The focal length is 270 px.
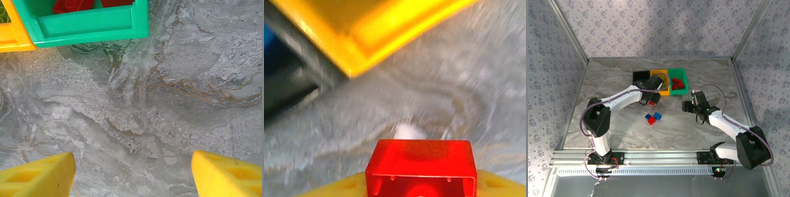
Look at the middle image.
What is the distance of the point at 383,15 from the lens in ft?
0.457

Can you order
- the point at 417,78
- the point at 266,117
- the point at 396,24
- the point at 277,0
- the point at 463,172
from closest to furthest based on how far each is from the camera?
the point at 463,172, the point at 277,0, the point at 396,24, the point at 266,117, the point at 417,78

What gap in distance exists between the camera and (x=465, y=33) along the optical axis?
18.0 cm

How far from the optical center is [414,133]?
0.189 meters

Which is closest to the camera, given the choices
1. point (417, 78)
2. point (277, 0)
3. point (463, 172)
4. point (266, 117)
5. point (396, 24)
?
point (463, 172)

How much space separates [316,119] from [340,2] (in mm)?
83

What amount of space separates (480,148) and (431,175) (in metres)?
0.119

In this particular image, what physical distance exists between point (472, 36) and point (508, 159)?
0.088 m

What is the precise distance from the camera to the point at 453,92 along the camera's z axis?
7.22 inches

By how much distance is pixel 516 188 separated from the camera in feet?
0.241

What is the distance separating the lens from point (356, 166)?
0.195m

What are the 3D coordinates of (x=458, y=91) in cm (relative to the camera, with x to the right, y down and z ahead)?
(4.4, -0.5, 18.3)

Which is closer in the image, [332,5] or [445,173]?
[445,173]

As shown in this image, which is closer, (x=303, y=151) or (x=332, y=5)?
(x=332, y=5)

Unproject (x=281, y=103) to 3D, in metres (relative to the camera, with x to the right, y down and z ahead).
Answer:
(-0.065, 0.003, 0.161)

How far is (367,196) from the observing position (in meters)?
0.083

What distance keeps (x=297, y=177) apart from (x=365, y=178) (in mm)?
134

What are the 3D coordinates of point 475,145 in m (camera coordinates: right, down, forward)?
(0.056, 0.033, 0.184)

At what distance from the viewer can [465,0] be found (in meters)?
0.146

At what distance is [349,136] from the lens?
0.194m

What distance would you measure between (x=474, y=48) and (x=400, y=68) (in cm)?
5.3

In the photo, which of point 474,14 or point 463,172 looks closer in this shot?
point 463,172

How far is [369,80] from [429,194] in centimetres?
12.0
